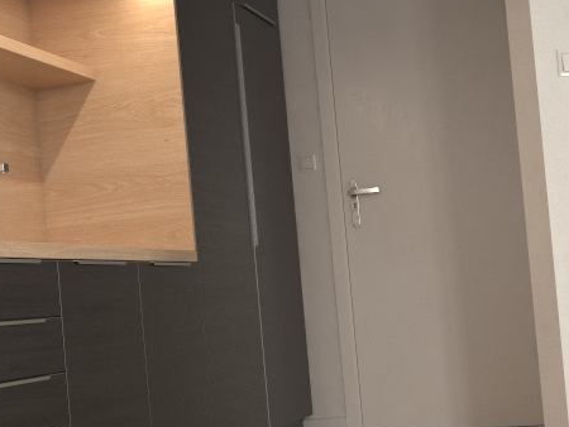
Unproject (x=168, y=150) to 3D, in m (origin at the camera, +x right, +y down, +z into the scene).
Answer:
(-0.42, -0.22, 4.06)

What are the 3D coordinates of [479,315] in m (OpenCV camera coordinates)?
(0.86, 0.45, 4.89)

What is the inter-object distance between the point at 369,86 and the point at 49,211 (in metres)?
1.65

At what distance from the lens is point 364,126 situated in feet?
16.7

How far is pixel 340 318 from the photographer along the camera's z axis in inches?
200

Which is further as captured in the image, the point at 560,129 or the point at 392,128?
the point at 392,128

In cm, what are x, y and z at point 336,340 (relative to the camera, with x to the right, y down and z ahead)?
(24, 58, 510)

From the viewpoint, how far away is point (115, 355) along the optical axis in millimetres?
3345

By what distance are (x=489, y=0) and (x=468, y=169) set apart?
0.74 m

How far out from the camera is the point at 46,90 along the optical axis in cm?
423

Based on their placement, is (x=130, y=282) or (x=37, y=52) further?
(x=37, y=52)

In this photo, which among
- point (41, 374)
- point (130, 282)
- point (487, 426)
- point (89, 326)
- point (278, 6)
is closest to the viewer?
point (41, 374)

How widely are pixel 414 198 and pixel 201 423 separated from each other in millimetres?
1631

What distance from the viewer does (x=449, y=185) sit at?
497cm

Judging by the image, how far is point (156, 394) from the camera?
3575 millimetres

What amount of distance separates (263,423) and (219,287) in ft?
2.16

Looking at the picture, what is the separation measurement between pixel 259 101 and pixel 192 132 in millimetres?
809

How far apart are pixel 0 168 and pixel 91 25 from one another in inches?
35.8

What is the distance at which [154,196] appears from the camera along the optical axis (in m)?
4.07

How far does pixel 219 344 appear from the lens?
4.13m

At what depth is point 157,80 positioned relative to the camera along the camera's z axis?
409 cm

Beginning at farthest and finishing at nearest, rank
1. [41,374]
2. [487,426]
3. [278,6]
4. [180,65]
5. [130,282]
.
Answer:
[278,6] → [487,426] → [180,65] → [130,282] → [41,374]

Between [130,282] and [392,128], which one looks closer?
[130,282]
